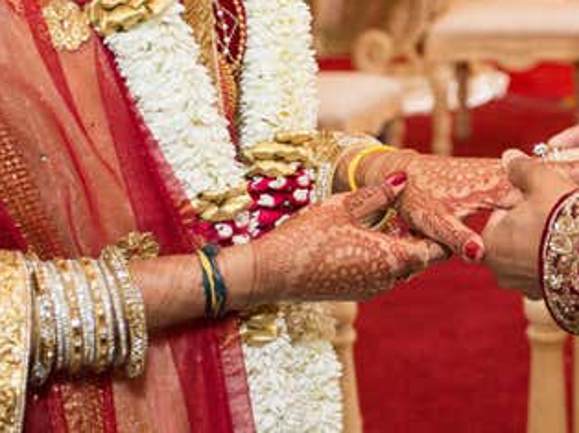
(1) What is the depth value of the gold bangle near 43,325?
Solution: 4.7 feet.
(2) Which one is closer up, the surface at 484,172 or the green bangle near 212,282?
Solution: The green bangle near 212,282.
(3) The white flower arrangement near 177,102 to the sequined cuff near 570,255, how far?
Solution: 1.1 feet.
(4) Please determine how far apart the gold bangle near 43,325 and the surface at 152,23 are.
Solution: 0.8 feet.
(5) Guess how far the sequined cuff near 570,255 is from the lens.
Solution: 4.8 feet.
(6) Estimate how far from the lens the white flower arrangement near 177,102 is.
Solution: 5.1 feet.
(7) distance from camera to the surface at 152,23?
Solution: 5.0 feet.
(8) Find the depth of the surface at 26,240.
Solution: 4.9 feet.
